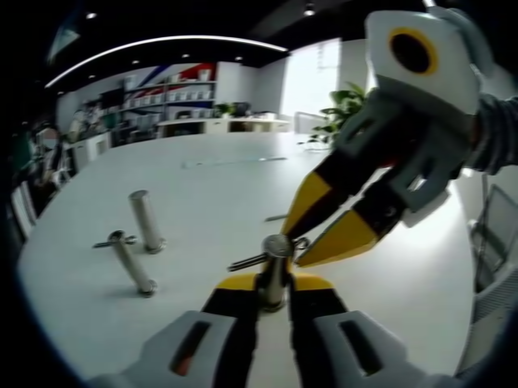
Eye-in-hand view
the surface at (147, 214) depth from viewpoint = 13.1 cm
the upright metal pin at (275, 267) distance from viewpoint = 9.5 cm
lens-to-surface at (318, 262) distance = 8.6 cm
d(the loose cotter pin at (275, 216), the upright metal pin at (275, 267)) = 13.6 cm
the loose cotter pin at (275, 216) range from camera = 22.9 cm
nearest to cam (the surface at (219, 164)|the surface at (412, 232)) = the surface at (412, 232)
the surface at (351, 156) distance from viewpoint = 9.5 cm
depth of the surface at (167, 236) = 17.2 cm
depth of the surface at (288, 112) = 383.3 cm
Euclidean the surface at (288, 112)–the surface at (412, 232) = 420.7 cm
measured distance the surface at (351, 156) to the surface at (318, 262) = 6.6 cm
